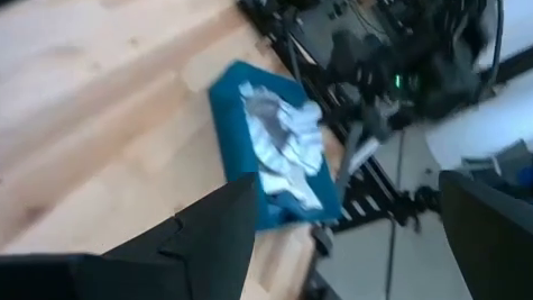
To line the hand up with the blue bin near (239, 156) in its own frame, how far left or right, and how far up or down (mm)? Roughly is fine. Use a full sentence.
In gripper coordinates, pointing the fingers straight at the blue bin near (239, 156) calls for a shift of 125 millimetres left and 160 millimetres down.
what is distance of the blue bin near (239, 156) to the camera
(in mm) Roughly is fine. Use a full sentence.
From the lens, the blue bin near (239, 156) is about 512 millimetres away.
